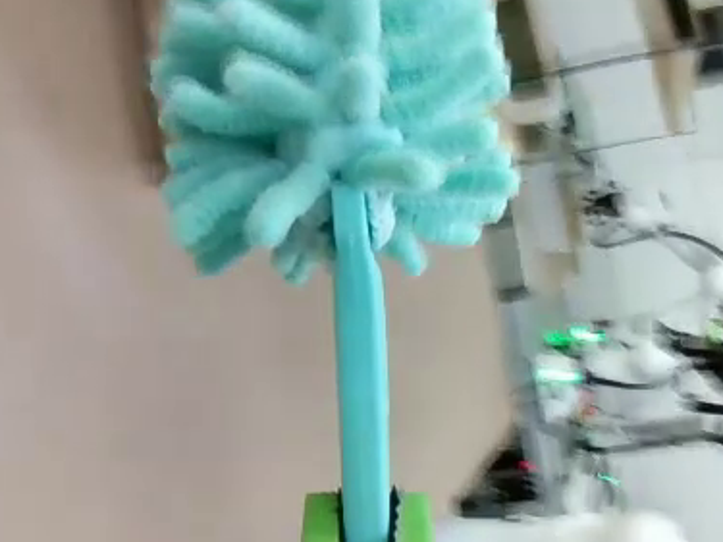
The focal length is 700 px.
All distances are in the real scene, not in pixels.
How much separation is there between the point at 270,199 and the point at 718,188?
3.865 meters

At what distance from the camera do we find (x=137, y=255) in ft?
1.386

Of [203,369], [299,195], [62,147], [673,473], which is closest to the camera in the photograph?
[299,195]

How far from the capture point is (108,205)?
1.338 ft

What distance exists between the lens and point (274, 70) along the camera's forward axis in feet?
0.433

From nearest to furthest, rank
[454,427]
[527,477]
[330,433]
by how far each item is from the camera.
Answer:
[330,433] → [454,427] → [527,477]

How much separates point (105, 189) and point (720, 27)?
53.0cm

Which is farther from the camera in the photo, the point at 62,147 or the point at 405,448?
the point at 405,448

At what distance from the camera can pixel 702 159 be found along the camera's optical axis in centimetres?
346.8

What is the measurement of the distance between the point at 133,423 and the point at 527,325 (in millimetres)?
1974

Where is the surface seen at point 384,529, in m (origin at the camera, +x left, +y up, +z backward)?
(-0.005, -0.050, -0.129)

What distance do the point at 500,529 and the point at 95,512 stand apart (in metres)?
0.801

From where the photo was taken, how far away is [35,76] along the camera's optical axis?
1.202 feet

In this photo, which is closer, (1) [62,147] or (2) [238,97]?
(2) [238,97]

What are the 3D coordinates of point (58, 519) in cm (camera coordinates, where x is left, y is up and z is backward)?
(15.6, -12.5, -32.1)

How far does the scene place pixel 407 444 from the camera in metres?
0.737

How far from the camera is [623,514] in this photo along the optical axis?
0.922 m

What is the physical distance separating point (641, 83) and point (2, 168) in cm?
379.8

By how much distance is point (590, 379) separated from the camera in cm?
218.3

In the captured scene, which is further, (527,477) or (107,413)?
(527,477)

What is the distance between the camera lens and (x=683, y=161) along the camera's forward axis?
3.519 metres

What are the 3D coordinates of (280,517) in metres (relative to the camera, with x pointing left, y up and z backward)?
(0.061, -0.184, -0.500)

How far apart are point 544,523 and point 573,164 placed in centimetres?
197.1
